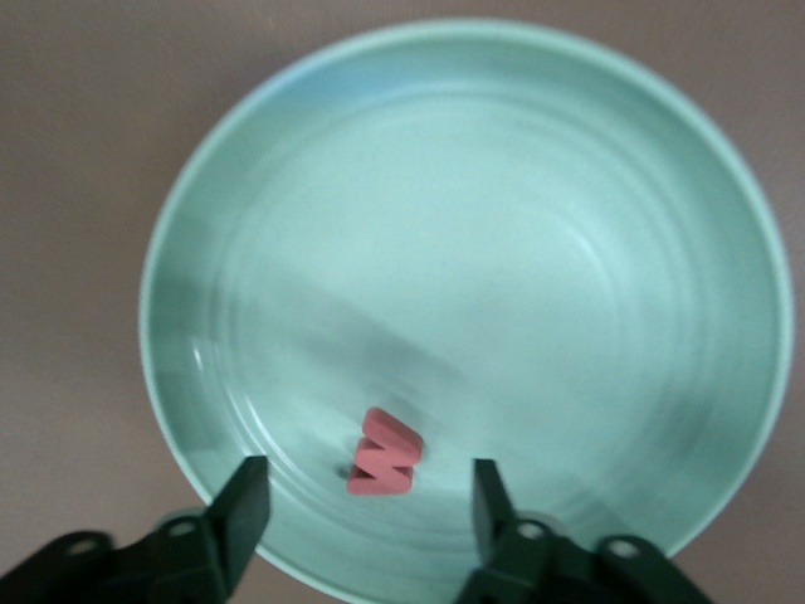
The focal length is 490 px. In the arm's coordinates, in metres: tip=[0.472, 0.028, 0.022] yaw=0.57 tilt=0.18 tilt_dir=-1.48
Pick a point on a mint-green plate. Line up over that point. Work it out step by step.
Mint-green plate: at (473, 229)
Where the gripper would land: (380, 448)
Offset right in the picture ≈ 0.033 m
Offset up in the picture ≈ 0.082 m
Picture right, in the arm's axes = (cos(yaw), sin(yaw)) = (cos(0.57), sin(0.57)) = (0.842, 0.540)
Picture up, in the arm's axes = (-sin(yaw), cos(yaw)) = (-0.540, 0.842)
Move = offset right × picture right + offset up × picture up = 0.033 × (0.842, 0.540) + 0.082 × (-0.540, 0.842) = (-0.016, 0.087) m
Target = tip + move = (0.472, 0.028) + (-0.016, 0.087) = (0.456, 0.115) m
Distance to move = √((-0.016)² + 0.087²) = 0.088 m
Lined up before moving (within 0.02 m)? 0.088 ≥ 0.02, so no
